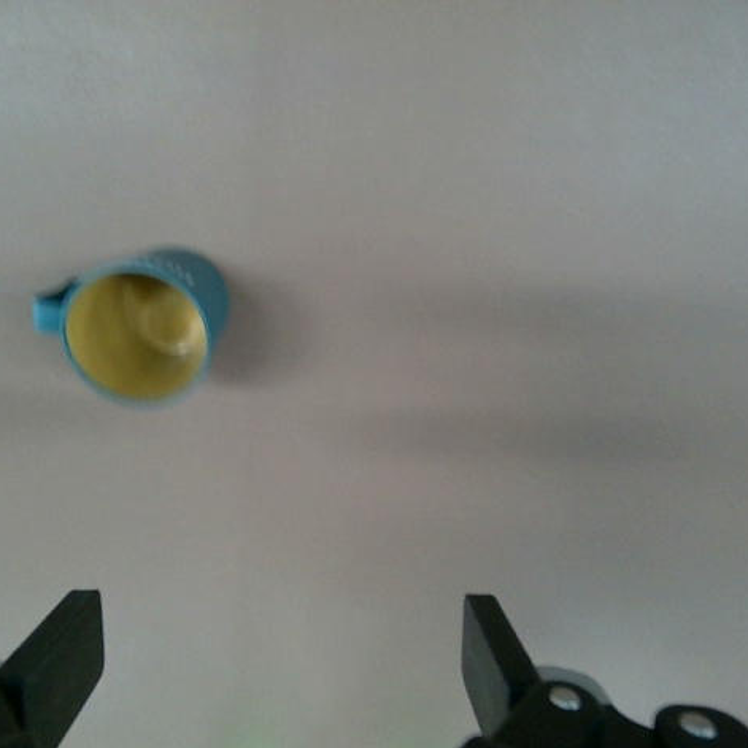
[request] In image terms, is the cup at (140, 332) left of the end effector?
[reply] yes
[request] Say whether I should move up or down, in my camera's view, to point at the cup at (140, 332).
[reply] It's up.
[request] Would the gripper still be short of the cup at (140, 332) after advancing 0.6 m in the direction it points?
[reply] no
